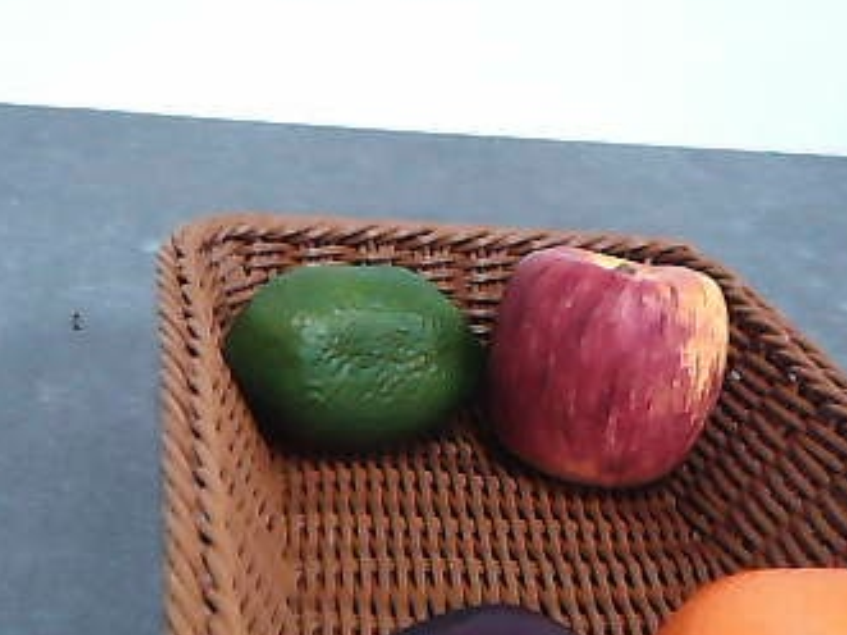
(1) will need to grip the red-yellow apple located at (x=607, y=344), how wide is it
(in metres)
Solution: 0.066 metres.
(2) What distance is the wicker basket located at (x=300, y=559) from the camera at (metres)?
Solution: 0.328 metres.
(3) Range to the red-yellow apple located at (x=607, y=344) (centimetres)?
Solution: 33.1 centimetres.
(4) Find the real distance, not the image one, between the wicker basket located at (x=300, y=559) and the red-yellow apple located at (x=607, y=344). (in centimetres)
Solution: 10.7 centimetres.
